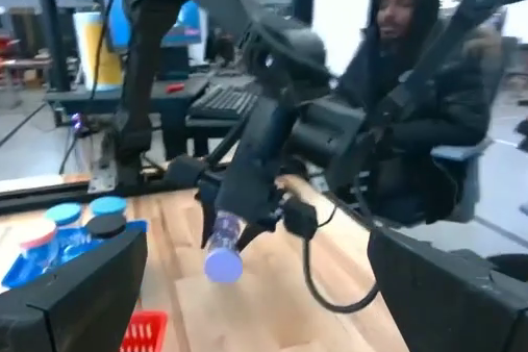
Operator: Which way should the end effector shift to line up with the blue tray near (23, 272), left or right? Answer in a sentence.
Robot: Measured against the claw, the blue tray near (23, 272) lies left.
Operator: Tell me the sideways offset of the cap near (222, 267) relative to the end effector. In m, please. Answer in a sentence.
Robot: With respect to the gripper tips, the lateral displacement of the cap near (222, 267) is 0.019 metres left.
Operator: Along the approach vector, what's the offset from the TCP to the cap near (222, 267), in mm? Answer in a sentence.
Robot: The forward distance from the fingertips along the tool axis to the cap near (222, 267) is 242 millimetres.
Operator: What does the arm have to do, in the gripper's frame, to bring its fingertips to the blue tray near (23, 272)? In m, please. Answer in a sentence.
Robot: In the end effector's own frame, reaching the blue tray near (23, 272) takes a move of 0.243 metres left, 0.170 metres down and 0.222 metres forward.
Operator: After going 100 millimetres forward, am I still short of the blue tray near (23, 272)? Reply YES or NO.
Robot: YES
